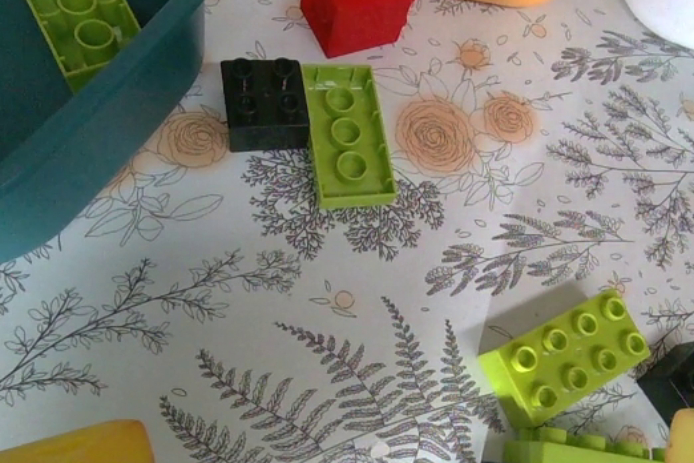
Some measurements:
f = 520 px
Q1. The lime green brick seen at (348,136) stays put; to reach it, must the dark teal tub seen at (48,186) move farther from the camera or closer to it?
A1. Farther.

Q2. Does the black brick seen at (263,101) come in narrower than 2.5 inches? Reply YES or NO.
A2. YES.

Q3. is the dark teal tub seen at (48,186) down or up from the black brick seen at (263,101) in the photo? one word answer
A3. Down.

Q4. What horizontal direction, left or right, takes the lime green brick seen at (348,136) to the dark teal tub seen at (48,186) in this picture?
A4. Left.

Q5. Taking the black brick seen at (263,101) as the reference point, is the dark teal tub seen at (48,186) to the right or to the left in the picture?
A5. Left.

